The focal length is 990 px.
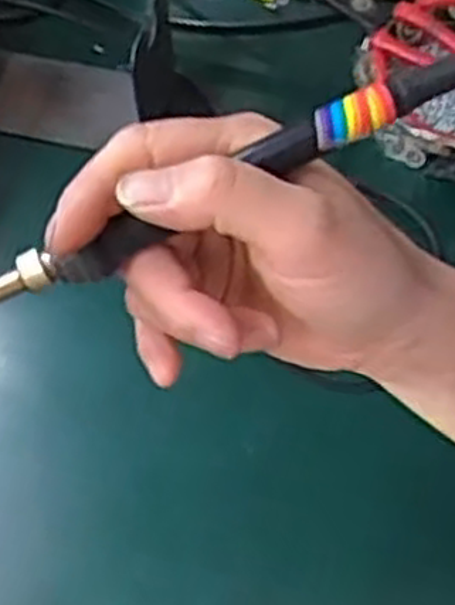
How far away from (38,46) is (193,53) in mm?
105

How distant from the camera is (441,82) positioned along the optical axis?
11.96 inches

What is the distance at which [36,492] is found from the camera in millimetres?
486

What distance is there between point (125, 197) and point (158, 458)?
23.4 cm

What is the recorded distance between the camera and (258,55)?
26.50 inches

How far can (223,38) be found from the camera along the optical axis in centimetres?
66.4

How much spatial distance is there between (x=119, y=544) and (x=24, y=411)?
89 millimetres

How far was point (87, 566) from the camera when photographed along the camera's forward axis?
0.466 metres

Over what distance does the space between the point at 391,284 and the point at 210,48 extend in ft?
1.275

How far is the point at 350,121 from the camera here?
30.6cm

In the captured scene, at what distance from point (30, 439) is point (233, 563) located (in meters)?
0.119

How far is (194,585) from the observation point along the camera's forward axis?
1.552 feet

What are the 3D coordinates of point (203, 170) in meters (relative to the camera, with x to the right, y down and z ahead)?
(-0.007, -0.038, 0.291)

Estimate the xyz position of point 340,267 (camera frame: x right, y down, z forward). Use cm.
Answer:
(3.4, -1.1, 30.4)

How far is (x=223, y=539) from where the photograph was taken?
48.9cm

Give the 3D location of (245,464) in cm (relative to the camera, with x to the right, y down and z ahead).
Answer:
(0.9, 8.3, 51.0)

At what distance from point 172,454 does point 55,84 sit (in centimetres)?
28.4

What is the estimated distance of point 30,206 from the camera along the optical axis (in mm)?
675
